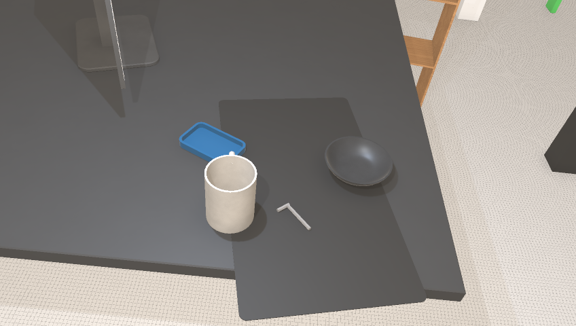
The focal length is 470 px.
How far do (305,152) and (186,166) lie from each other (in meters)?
0.220

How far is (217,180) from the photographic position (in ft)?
2.468

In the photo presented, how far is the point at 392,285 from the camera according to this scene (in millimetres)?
702

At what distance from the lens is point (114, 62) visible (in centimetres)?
102.1

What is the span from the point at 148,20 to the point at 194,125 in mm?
419

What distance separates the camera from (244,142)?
2.864ft

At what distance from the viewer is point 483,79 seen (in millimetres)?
2620

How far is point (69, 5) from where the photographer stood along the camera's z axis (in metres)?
1.195

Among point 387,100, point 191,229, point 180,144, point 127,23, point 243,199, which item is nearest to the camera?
point 243,199

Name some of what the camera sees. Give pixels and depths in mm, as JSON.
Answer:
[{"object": "hex key", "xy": [295, 214], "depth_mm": 774}, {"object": "mug", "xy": [230, 204], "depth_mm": 690}, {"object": "tray", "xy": [210, 142], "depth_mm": 879}, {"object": "bowl", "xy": [358, 161], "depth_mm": 880}]

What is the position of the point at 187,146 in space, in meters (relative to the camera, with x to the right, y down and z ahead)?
(-0.180, -0.030, 0.853)

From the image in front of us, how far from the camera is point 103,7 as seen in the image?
100.0 centimetres

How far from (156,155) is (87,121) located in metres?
0.165

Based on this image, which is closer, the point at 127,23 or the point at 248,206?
the point at 248,206

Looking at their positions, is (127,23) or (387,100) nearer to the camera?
(387,100)

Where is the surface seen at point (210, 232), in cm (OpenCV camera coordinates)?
(-12.1, 10.9, 74.0)

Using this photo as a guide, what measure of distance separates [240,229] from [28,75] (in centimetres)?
59.0

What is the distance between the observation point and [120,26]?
1126 mm
